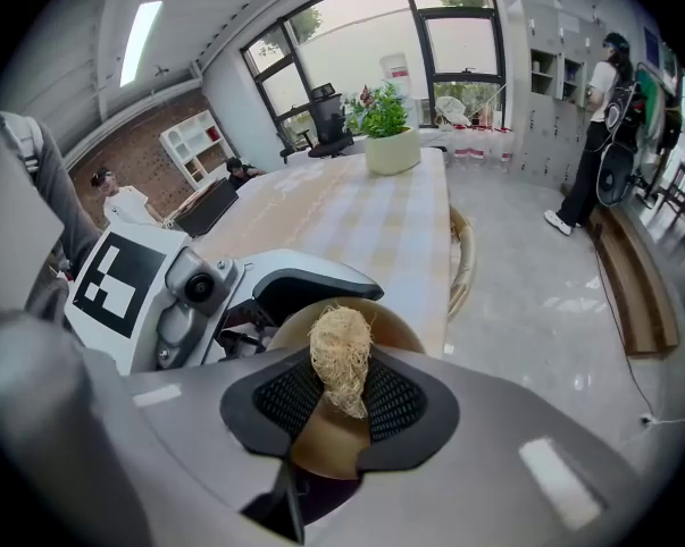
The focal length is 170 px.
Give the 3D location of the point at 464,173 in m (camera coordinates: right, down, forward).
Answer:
(1.343, -1.086, 1.459)

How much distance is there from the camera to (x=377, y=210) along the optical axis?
26.5 centimetres

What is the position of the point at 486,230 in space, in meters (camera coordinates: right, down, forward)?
(1.061, -0.297, 1.010)

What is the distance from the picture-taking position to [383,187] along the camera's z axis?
30.1 cm

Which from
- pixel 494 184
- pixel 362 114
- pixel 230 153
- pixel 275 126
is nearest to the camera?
pixel 362 114

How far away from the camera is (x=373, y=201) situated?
0.28 m

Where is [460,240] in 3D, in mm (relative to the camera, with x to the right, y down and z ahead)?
(250, -68, 315)

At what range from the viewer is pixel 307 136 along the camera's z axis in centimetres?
171.9

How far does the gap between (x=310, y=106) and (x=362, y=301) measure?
2.64 meters

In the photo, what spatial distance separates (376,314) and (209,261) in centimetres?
41.2

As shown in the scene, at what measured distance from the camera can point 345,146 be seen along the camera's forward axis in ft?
5.93

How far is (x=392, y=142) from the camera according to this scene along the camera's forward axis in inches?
10.71

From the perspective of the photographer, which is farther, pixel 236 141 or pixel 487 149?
pixel 236 141

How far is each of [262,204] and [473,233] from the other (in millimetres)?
521

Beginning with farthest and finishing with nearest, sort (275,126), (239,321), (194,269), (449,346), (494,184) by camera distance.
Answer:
(275,126) > (494,184) > (449,346) > (239,321) > (194,269)

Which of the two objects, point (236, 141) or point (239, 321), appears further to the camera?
point (236, 141)

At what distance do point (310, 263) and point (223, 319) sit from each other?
0.245 ft

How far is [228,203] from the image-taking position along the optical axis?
1.716 ft

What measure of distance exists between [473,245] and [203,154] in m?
3.76

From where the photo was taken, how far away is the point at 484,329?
719mm

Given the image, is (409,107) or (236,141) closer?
(409,107)

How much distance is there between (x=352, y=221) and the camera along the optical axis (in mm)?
267

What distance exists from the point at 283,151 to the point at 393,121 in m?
3.03
